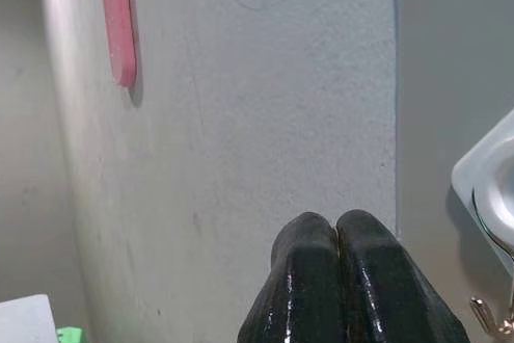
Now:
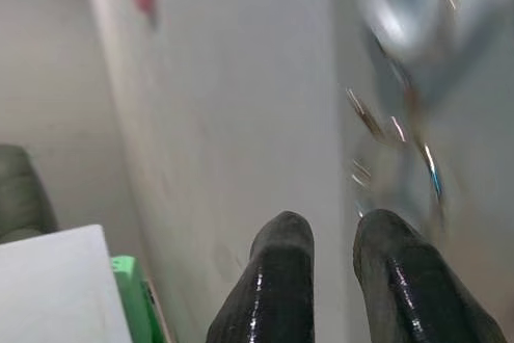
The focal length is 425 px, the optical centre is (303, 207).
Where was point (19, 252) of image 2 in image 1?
out of view
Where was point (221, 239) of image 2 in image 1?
[203, 333]
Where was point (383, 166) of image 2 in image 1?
hidden
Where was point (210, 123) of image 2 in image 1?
[201, 213]
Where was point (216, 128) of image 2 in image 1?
[210, 220]
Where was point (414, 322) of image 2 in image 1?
on the gripper
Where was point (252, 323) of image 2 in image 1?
on the gripper
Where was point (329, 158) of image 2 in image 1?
hidden
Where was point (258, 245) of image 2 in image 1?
on the gripper
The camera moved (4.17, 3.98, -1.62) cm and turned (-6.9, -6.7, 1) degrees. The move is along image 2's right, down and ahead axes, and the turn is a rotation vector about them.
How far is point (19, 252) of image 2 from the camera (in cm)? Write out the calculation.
In image 1: out of view, so can't triangulate
Depth ≈ 92.9 cm
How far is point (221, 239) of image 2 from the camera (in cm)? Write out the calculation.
In image 1: (203, 333)
Lens distortion: small
Without the rotation = (203, 333) rotated by (6.9, 6.7, -1) degrees = (258, 278)
Disparity in y = 278 - 239 = 39 px
Pixels from centre = 278 - 207 = 71 px
Depth = (focal length * move down - pixels from centre * move ahead) / disparity = (425 * 3.98 - 71 * (-1.62)) / 39 = (1691.5 - (-115.02)) / 39 = 1806.52 / 39 = 46.3 cm
